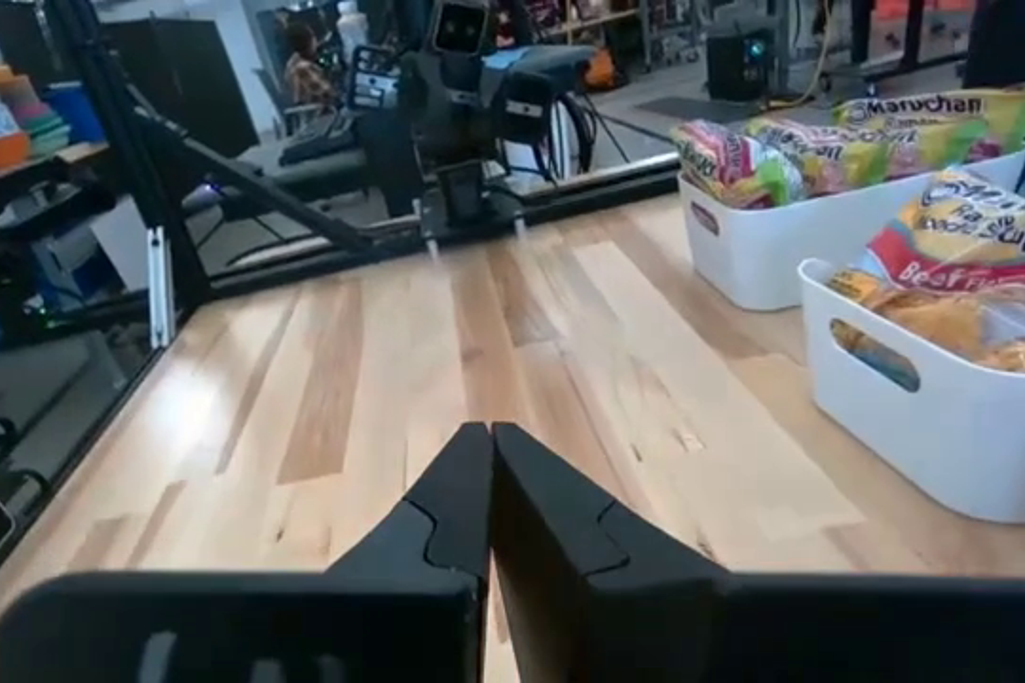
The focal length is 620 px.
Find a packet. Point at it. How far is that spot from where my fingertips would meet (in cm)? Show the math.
Where the fingertips would meet: at (491, 450), depth ≈ 10.9 cm
Packet: at (746, 173), depth ≈ 44.4 cm
Forward = object depth − fingertip depth = 44.4 − 10.9 = 33.5 cm
Right of the fingertips ≈ 21.9 cm
Down from the fingertips ≈ -14.4 cm
Straight-line distance = √(forward² + right² + down²) = √(33.5² + 21.9² + (-14.4)²) = 42.5 cm
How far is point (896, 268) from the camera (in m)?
0.308
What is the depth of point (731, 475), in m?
0.315
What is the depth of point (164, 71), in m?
3.257
